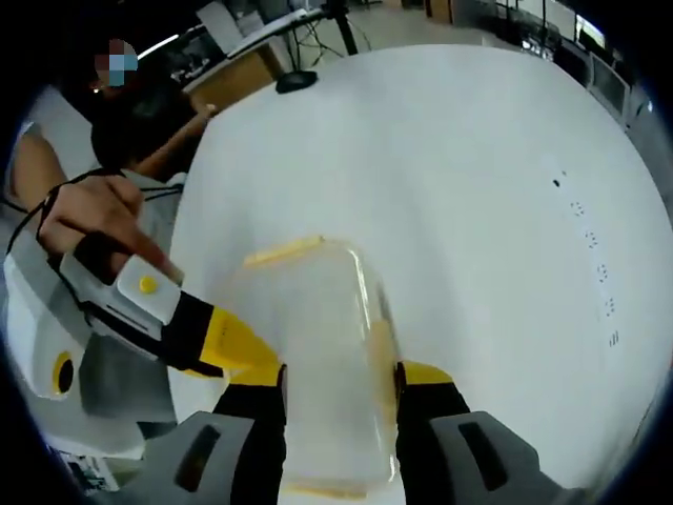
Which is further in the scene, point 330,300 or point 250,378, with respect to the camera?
point 330,300

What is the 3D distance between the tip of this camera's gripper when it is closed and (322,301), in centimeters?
8.5

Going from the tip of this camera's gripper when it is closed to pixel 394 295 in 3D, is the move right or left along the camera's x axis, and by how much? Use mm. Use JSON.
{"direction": "right", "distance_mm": 36}

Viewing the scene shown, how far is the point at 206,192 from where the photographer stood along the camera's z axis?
323mm

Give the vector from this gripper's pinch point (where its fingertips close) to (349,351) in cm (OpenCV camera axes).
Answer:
(-0.3, 2.6, 5.6)

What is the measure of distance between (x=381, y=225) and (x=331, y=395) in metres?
0.167

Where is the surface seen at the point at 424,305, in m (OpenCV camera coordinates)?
(0.072, 0.040, 0.180)

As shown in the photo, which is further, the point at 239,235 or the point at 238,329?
the point at 239,235

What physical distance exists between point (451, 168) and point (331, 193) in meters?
0.140

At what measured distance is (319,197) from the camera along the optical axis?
0.245m

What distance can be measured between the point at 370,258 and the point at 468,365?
0.134 m

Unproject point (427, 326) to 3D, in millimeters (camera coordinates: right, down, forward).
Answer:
(74, 58, 173)

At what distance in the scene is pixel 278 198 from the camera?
0.263 m

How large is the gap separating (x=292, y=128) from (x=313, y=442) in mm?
418

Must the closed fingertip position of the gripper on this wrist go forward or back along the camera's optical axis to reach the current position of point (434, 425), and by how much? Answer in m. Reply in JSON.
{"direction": "back", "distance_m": 0.078}

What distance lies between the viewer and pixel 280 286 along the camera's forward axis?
223 millimetres

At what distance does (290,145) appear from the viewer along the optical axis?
29.4 centimetres

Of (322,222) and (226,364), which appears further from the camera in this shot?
(322,222)

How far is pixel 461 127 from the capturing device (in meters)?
0.228

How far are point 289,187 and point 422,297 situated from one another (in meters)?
0.199

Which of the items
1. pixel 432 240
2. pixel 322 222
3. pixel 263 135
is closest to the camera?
pixel 432 240

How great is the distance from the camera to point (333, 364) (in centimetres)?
18.4

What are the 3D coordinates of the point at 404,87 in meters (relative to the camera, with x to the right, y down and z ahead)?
(0.108, -0.289, 0.284)

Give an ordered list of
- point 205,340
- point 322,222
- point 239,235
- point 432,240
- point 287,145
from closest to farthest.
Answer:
point 205,340 → point 432,240 → point 322,222 → point 239,235 → point 287,145

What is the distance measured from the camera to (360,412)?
0.535 feet

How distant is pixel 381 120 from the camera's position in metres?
0.265

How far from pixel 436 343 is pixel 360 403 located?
0.085m
